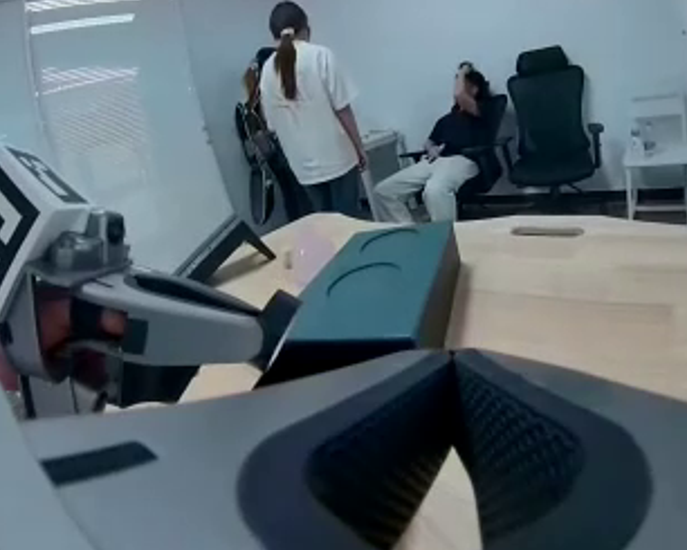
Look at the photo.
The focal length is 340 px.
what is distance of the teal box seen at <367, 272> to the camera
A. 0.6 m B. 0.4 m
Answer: B.
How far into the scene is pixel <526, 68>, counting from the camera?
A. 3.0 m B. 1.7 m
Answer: B.
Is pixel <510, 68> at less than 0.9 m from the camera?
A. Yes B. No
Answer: B.
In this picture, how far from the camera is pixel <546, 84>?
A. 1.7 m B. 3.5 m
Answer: A.
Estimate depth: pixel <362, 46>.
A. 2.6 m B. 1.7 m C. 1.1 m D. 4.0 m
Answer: A.
